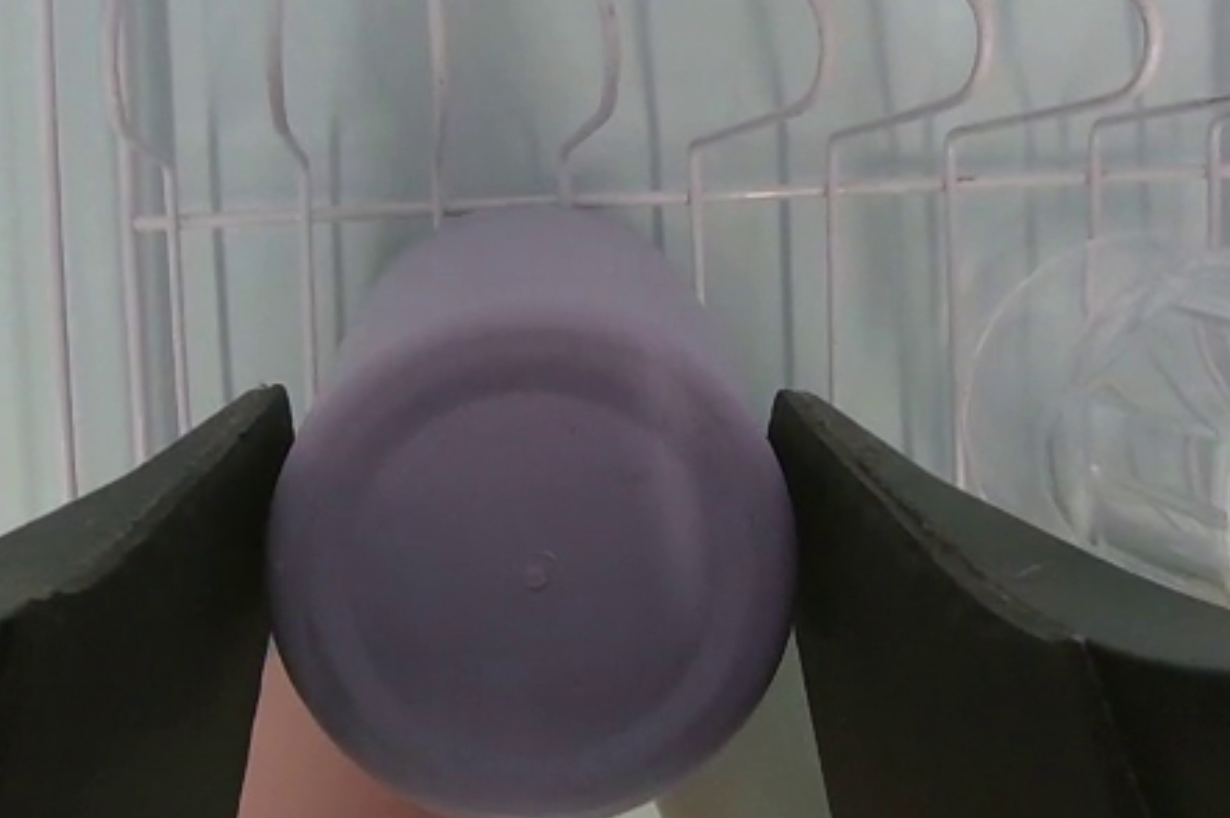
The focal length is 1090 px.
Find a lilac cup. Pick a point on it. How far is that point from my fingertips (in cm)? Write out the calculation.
Where the fingertips would meet: at (532, 413), depth ≈ 14.9 cm
Lilac cup: at (532, 532), depth ≈ 11.7 cm
Ahead = object depth - fingertip depth = 11.7 - 14.9 = -3.2 cm
Right of the fingertips ≈ 0.0 cm
Down from the fingertips ≈ 0.9 cm
Straight-line distance = √(ahead² + right² + down²) = √((-3.2)² + 0.0² + 0.9²) = 3.3 cm
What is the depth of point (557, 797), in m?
0.119
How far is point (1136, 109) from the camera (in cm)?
26.5
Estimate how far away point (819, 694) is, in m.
0.123
